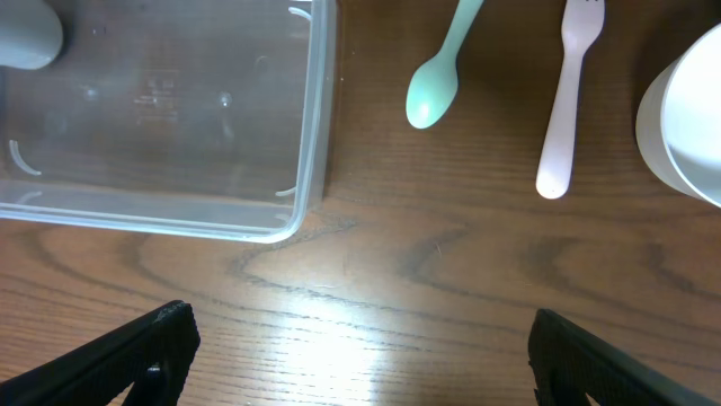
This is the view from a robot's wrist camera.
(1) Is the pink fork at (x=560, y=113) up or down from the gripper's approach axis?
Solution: Up
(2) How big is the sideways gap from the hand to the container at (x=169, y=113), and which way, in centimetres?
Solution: Left by 15.5 centimetres
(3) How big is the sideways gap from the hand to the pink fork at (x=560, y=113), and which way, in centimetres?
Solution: Right by 14.3 centimetres
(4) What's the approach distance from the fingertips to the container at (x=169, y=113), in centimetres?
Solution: Around 22.8 centimetres
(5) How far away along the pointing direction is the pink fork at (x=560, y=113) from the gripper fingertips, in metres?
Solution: Around 0.189 metres
